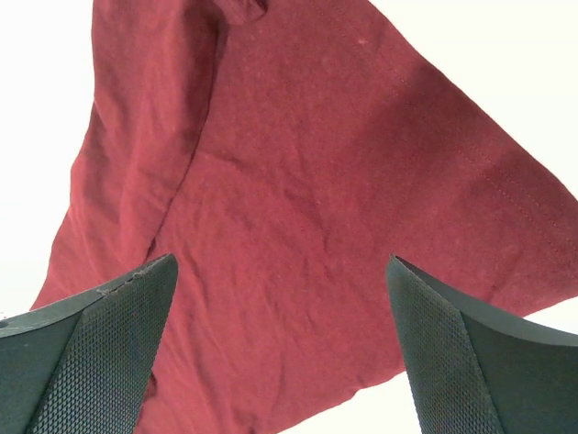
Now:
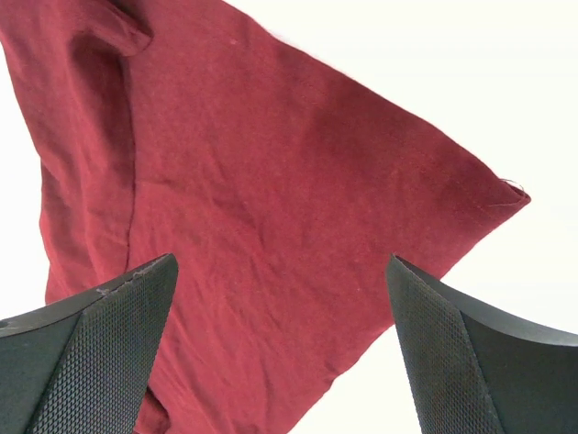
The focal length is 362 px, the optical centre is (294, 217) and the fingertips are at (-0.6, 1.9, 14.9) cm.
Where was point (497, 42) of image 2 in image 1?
out of view
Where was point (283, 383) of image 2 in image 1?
[301, 383]
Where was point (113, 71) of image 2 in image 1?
[211, 35]
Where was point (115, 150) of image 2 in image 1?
[189, 116]
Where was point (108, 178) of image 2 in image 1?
[172, 142]
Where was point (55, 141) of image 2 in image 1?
[117, 90]
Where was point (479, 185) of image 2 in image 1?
out of view
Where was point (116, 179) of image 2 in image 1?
[180, 145]
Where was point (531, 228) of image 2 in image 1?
out of view
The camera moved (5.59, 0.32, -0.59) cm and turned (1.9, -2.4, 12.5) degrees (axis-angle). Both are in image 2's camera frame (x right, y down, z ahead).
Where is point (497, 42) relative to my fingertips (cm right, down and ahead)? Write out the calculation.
In image 1: out of view, so can't triangulate
Estimated depth: about 13.8 cm
Right of the camera: about 7.9 cm
Down from the camera: about -6.8 cm
From the fingertips = (right, down, depth) - fingertips = (7.9, -6.8, 13.8) - (-0.6, 1.9, 14.9) = (8.5, -8.7, -1.1) cm
Between the fingers? no
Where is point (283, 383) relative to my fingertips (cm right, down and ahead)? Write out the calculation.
In image 1: (301, 383)
Lens distortion: small
With the camera's turn undone = (301, 383) rotated by (-1.9, 2.4, -12.5) degrees = (354, 391)
Shift in x = 354 - 283 = 71 px
Pixels from centre = 354 - 294 = 60 px
Depth = (focal length * move right - pixels from centre * move ahead) / shift = (362 * 5.59 - 60 * (-0.59)) / 71 = (2023.58 - (-35.4)) / 71 = 2058.98 / 71 = 29.0 cm
Right of the camera: about -0.9 cm
Down from the camera: about 13.5 cm
From the fingertips = (right, down, depth) - fingertips = (-0.9, 13.5, 29.0) - (-0.6, 1.9, 14.9) = (-0.3, 11.6, 14.1) cm
Between the fingers? no
